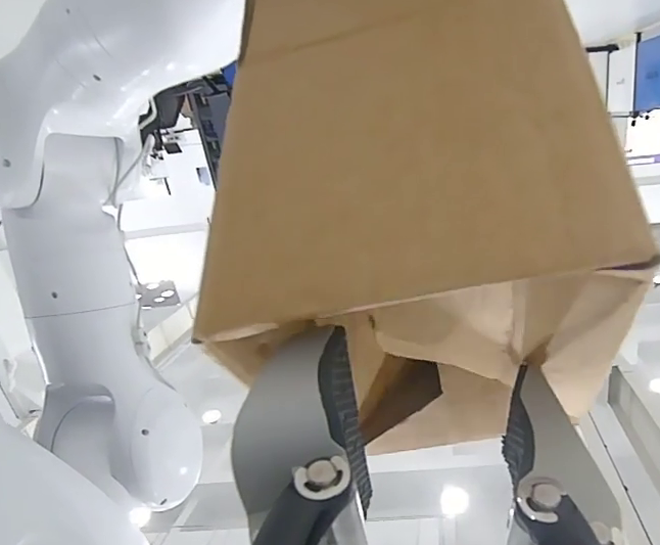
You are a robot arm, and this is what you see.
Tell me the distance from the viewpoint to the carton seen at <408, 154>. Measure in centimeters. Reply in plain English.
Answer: From the viewpoint of this photo, the carton seen at <408, 154> is 11.5cm away.
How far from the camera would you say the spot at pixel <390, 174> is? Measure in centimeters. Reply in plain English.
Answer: Seen from the camera, the spot at pixel <390, 174> lies at a depth of 11.4cm.
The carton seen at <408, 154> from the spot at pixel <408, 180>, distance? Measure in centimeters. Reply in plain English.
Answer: The direct distance between the carton seen at <408, 154> and the spot at pixel <408, 180> works out to 0.7cm.
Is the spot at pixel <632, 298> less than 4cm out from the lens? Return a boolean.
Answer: false
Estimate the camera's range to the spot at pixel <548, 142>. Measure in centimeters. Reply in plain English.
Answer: The estimated depth of the spot at pixel <548, 142> from the camera is 10.4cm.
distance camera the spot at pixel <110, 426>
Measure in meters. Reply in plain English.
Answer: The estimated depth of the spot at pixel <110, 426> from the camera is 0.453m.
